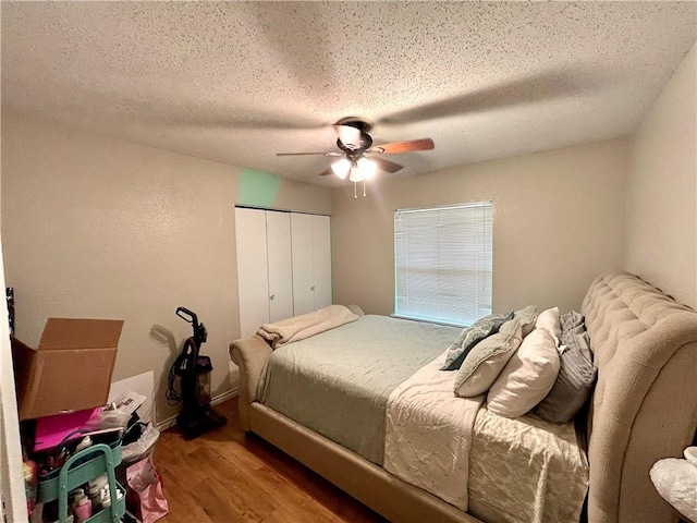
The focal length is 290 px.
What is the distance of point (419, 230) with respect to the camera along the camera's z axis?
3.46 m

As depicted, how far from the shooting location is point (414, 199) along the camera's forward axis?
3.42m

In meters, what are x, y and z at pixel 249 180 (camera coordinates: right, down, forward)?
(-1.04, -0.86, 3.08)

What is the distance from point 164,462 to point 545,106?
353 cm

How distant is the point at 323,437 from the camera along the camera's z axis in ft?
6.17

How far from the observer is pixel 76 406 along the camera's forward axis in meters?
1.25

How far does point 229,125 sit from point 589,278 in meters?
3.19

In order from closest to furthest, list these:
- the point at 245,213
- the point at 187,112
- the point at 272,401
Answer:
the point at 187,112 → the point at 272,401 → the point at 245,213

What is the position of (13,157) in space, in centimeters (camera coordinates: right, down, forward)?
(-207, -64, 180)

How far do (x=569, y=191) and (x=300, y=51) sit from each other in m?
2.54

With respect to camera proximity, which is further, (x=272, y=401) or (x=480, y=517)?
(x=272, y=401)

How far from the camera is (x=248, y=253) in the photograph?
3154 millimetres

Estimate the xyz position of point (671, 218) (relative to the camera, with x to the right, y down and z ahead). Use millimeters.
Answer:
(1615, -215, 1456)

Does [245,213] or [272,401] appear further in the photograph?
[245,213]

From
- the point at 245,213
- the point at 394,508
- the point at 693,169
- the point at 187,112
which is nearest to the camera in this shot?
the point at 693,169

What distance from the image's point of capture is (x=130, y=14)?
3.52 ft

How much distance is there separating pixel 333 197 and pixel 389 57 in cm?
279

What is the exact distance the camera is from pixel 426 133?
2.26 m

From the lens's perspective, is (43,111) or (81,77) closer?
(81,77)

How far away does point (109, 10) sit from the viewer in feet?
3.45

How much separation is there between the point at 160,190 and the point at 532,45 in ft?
8.76

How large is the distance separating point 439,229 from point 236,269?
2.27 meters

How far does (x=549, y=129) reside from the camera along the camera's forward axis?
2182mm
